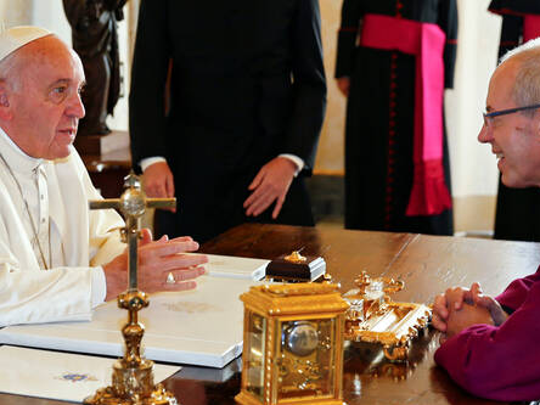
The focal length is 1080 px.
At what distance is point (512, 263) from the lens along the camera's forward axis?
10.2ft

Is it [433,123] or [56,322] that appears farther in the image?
[433,123]

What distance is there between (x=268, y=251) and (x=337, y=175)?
5.68m

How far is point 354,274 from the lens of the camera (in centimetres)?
284

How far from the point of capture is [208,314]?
2.26 meters

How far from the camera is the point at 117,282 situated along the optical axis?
232 centimetres

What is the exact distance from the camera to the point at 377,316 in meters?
2.25

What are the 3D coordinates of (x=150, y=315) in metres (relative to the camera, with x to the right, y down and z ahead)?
(-0.25, 0.23, 2.23)

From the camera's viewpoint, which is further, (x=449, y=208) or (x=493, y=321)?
(x=449, y=208)

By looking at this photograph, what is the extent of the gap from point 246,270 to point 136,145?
123cm

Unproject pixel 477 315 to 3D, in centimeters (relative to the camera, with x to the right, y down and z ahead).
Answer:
(43, 24, 226)

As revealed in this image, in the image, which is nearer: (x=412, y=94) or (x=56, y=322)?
(x=56, y=322)

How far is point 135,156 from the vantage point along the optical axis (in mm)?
3784

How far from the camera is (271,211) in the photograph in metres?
3.93

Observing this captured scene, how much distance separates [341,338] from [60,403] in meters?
0.47

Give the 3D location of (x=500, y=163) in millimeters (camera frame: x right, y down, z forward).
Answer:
(512, -86, 2392)

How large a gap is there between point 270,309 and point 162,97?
233 centimetres

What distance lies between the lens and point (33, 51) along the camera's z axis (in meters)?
2.64

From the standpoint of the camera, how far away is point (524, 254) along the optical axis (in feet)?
10.6

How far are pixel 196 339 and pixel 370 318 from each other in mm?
401

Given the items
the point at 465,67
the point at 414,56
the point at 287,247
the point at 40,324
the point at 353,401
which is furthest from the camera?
the point at 465,67

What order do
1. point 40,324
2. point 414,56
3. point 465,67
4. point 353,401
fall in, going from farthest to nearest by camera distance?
point 465,67 > point 414,56 > point 40,324 > point 353,401

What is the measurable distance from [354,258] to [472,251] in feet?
1.39
